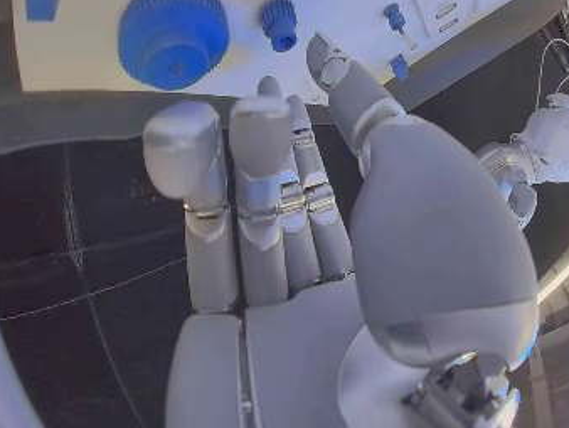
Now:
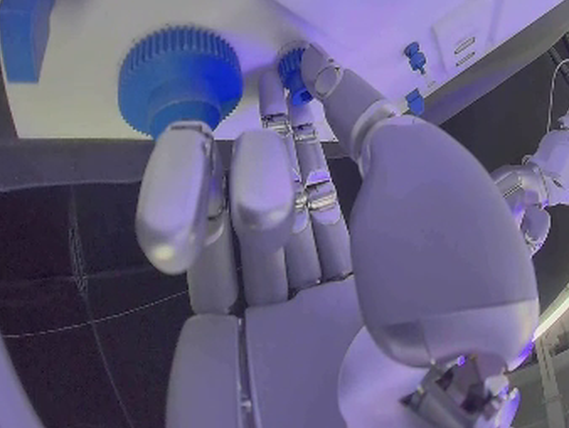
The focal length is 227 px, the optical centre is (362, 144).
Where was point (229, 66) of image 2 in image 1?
[217, 16]
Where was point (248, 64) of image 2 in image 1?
[233, 13]
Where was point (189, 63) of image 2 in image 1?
[180, 10]
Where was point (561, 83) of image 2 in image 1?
[551, 61]
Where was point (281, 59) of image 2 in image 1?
[264, 8]
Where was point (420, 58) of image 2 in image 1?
[399, 18]
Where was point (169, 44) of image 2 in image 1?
out of view
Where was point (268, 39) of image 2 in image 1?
out of view
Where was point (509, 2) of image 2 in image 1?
out of view
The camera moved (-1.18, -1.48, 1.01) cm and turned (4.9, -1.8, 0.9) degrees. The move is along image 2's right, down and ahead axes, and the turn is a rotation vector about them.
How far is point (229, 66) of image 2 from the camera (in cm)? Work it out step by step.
In image 1: (217, 16)
Lens distortion: too large to triangulate
Depth ~ 9.1 cm
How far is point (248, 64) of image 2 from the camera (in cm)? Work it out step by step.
In image 1: (233, 13)
Lens distortion: too large to triangulate
Depth ~ 11.0 cm
